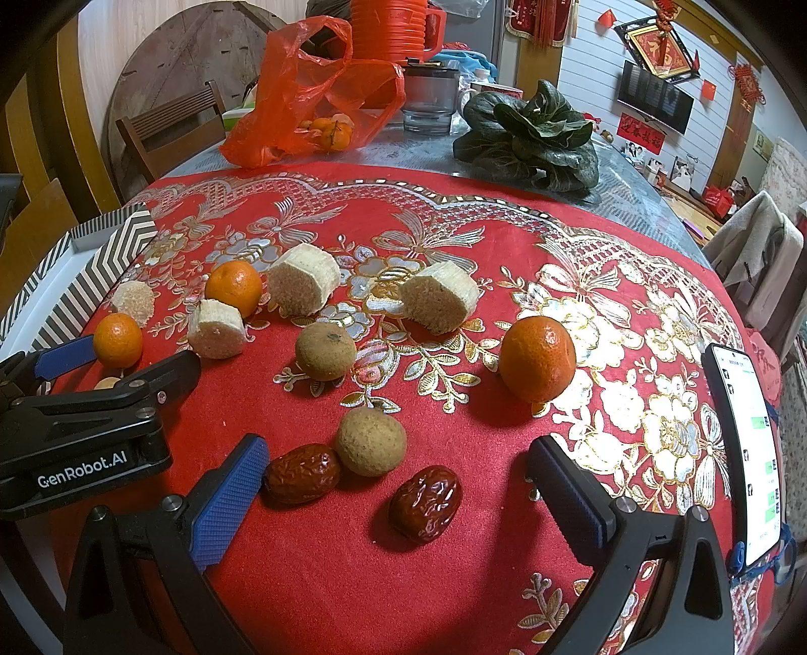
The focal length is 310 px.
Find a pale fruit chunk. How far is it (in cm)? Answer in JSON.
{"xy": [441, 297], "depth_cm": 13.3}
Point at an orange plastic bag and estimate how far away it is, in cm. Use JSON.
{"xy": [346, 85], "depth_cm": 29.2}
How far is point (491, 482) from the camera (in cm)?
10.6
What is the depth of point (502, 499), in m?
0.102
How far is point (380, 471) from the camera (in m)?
0.096
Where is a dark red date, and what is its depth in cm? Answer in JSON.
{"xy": [424, 506], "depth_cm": 8.8}
